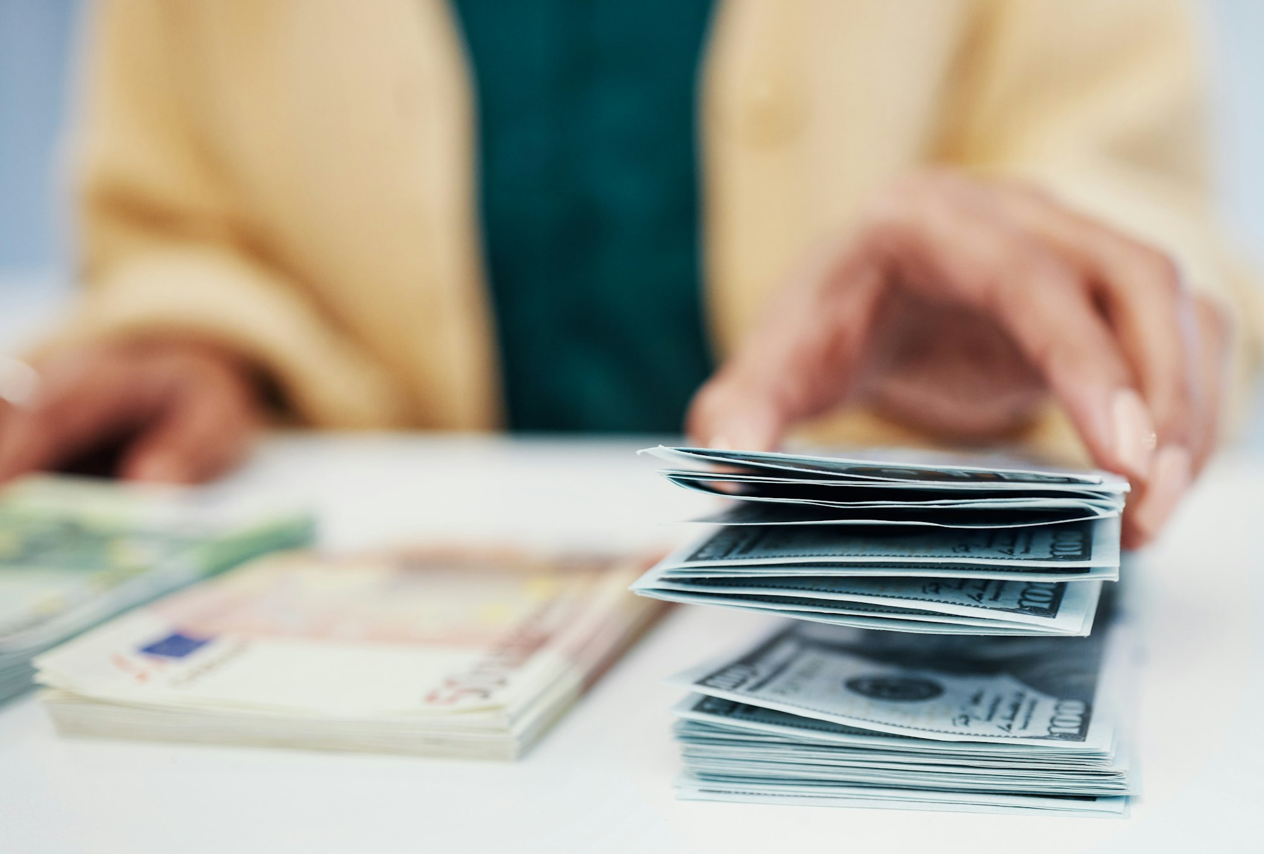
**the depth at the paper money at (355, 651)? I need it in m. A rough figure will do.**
It's about 0.23 m away.

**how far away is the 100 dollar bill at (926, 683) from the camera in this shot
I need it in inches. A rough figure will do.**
About 8 in from the camera.

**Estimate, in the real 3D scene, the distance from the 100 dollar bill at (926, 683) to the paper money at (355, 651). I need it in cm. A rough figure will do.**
The distance is about 9 cm.

